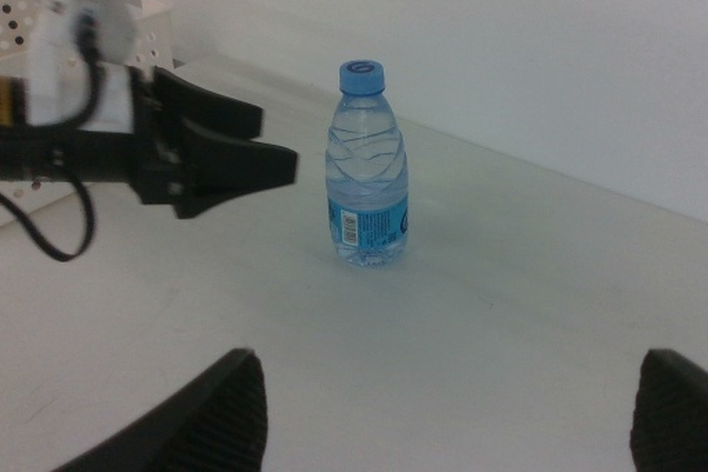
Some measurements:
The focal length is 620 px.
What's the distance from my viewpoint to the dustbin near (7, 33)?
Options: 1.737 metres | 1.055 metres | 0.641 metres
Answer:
0.641 metres
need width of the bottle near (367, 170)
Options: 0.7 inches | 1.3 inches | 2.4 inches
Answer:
2.4 inches
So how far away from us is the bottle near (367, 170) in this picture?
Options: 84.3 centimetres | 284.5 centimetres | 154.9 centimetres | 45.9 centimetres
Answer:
45.9 centimetres
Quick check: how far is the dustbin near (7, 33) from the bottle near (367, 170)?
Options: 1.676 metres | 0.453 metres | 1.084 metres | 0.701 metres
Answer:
0.453 metres
